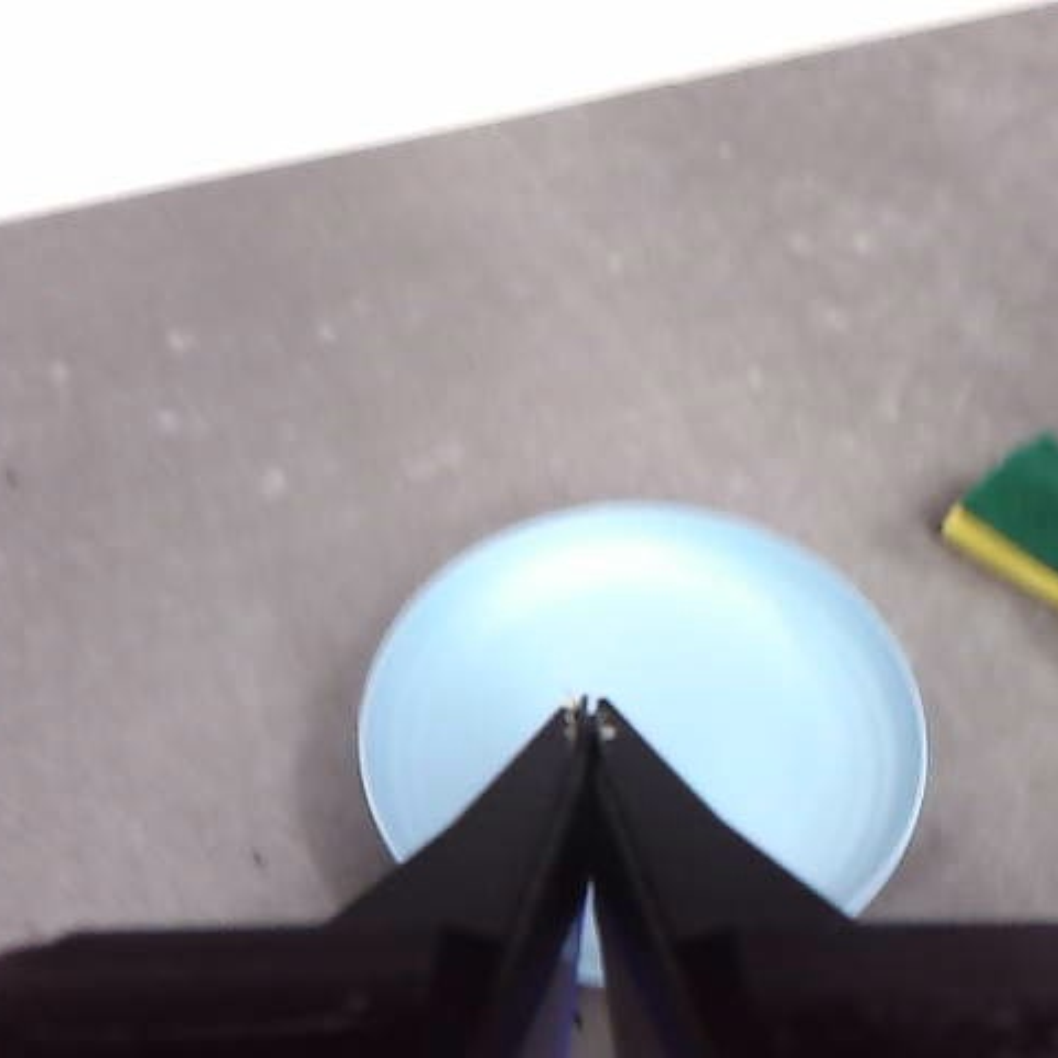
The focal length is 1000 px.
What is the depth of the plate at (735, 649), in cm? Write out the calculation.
True span ≈ 20.1 cm
Opposite edges: (372, 661), (924, 728)
Span in the image = sqrt((924 - 372)^2 + (728 - 661)^2) = 556 px
Distance from the camera = focal length * true span / span in the image = 1000 * 20.1 / 556 = 36.2 cm
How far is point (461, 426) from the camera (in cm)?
51.0
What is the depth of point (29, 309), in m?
0.590
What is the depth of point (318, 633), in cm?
41.5
